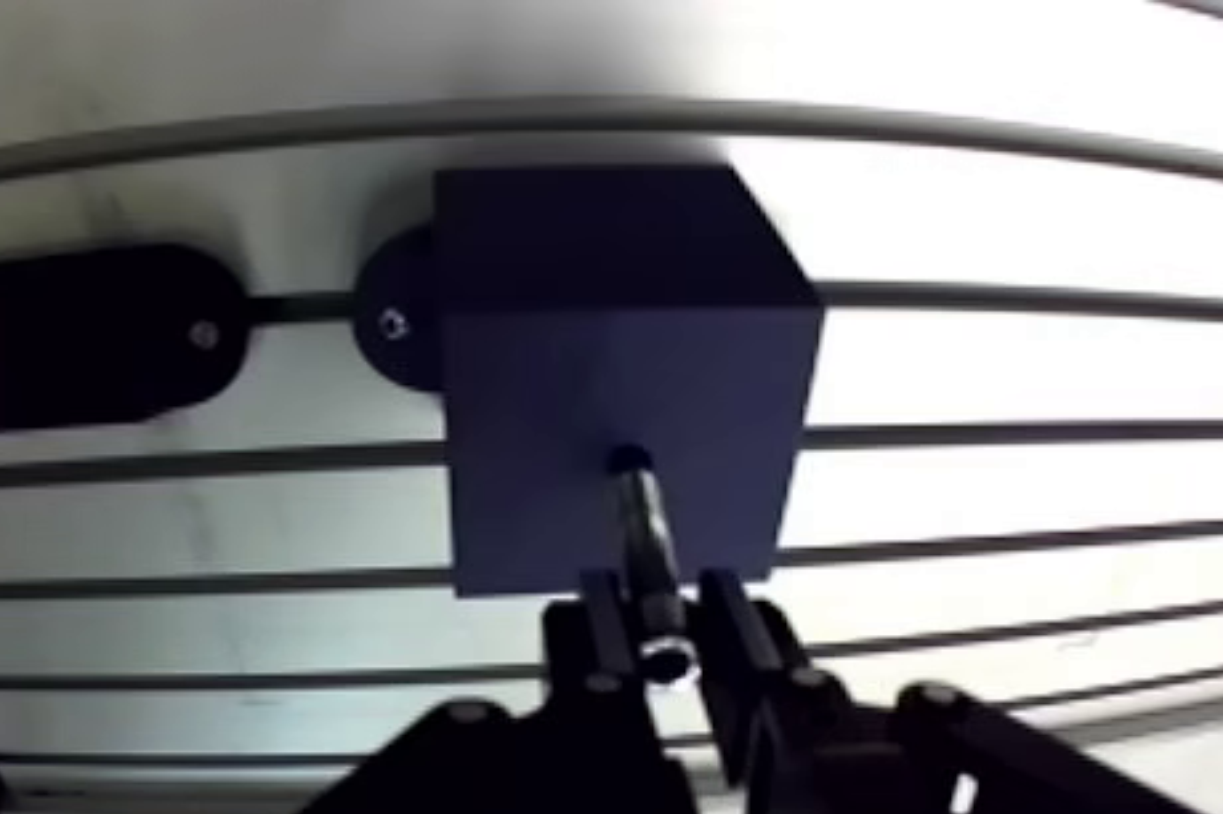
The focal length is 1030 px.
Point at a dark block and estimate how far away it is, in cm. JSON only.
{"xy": [631, 299], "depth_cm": 18.8}
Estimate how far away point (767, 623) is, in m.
0.16
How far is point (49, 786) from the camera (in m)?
0.40
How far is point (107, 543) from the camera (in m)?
0.31
